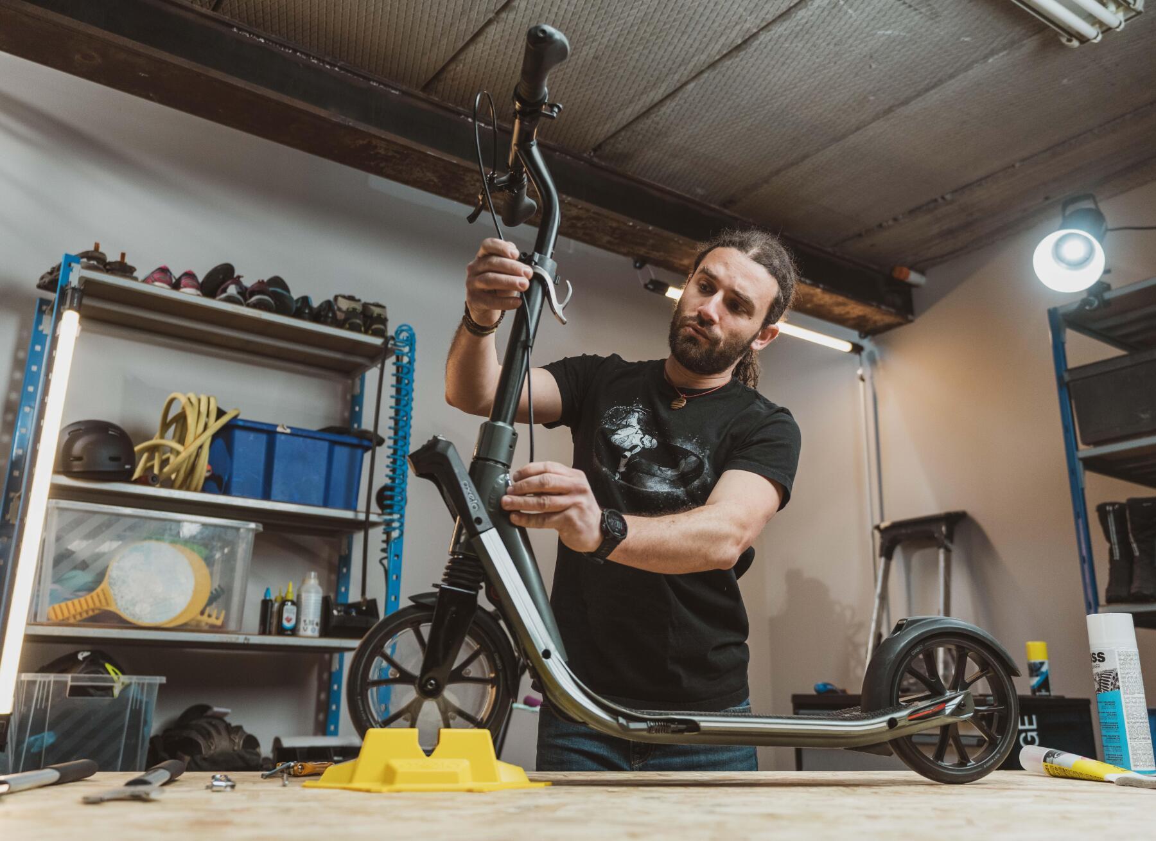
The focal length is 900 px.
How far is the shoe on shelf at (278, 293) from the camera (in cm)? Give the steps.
Edge pixels: (275, 275), (287, 316)
True size ≈ 12.8 cm
Size in the image = √((287 - 275)² + (316 - 275)²) = 43 px
Depth = focal length × true size / size in the image = 900 × 12.8 / 43 = 267.9 cm
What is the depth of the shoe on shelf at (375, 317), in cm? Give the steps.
Edge pixels: (375, 302), (375, 336)
True size ≈ 11.1 cm
Size in the image = 336 - 302 = 34 px
Depth = focal length × true size / size in the image = 900 × 11.1 / 34 = 293.8 cm
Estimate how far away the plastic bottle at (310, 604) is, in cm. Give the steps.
Edge pixels: (311, 571), (308, 637)
True size ≈ 19.2 cm
Size in the image = √((311 - 308)² + (637 - 571)²) = 66 px
Depth = focal length × true size / size in the image = 900 × 19.2 / 66 = 261.8 cm
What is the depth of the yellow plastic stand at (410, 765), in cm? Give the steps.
Edge pixels: (304, 783), (550, 783)
True size ≈ 18.8 cm
Size in the image = 550 - 304 = 246 px
Depth = focal length × true size / size in the image = 900 × 18.8 / 246 = 68.8 cm
